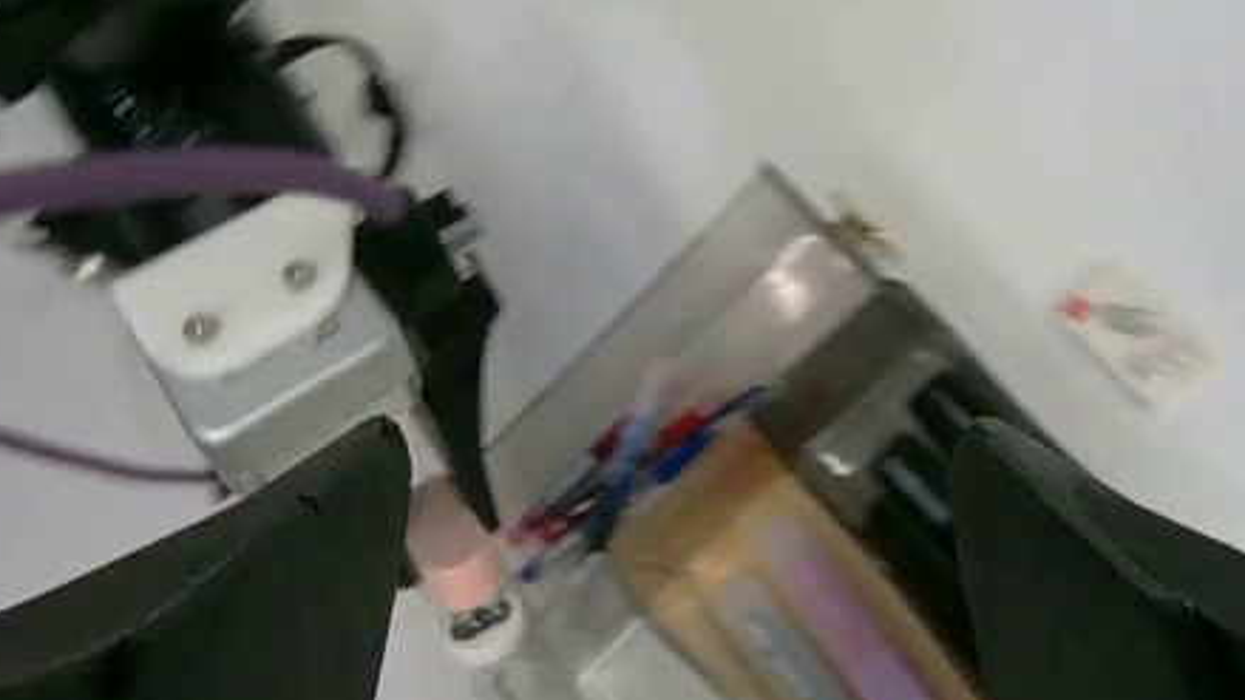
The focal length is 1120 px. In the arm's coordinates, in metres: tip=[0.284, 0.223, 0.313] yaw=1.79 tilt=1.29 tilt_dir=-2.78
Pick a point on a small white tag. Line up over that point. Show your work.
Small white tag: pixel (1130, 335)
Spot straight below the gripper: (1044, 639)
Error right in the image ≈ 0.048 m
Error up in the image ≈ 0.111 m
Image right, in the arm's axes = (cos(yaw), sin(yaw)) = (cos(1.79), sin(1.79)) = (-0.217, 0.976)
Image up, in the arm's axes = (-sin(yaw), cos(yaw)) = (-0.976, -0.217)
Move = error right × image right + error up × image up = 0.048 × (-0.217, 0.976) + 0.111 × (-0.976, -0.217) = (-0.119, 0.023) m
New position = tip + move = (0.284, 0.223) + (-0.119, 0.023) = (0.165, 0.246) m
Length of the move = √((-0.119)² + 0.023²) = 0.121 m
Lined up before moving (within 0.02 m)? 0.121 ≥ 0.02, so no
